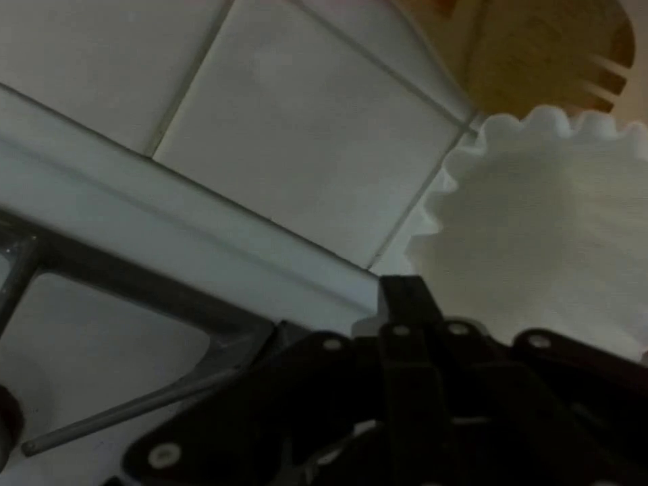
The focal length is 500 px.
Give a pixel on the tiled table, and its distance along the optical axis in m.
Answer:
(314, 136), 0.213 m

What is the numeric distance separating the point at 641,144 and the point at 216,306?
19.0cm

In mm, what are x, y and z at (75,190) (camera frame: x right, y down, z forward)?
(-101, -21, 200)

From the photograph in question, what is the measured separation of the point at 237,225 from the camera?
22.1 centimetres

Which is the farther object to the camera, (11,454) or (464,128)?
(11,454)

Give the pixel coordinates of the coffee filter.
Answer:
(571, 229)

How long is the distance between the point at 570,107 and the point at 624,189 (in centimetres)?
4.9

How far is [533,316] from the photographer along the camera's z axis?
9.79 inches

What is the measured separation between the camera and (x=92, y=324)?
24.8 cm

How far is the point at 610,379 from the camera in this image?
10.5cm

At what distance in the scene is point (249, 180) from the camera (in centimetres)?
21.4

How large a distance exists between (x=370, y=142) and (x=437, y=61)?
0.142 ft

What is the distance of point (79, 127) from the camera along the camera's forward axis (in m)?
0.188

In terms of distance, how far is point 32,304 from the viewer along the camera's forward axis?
0.775 ft

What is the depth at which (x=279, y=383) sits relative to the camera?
0.104 metres

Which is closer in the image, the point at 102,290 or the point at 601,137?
the point at 601,137

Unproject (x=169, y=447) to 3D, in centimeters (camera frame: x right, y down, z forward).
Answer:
(-2.7, 3.6, 8.6)

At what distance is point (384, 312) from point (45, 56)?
14.8cm

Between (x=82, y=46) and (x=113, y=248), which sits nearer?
(x=82, y=46)
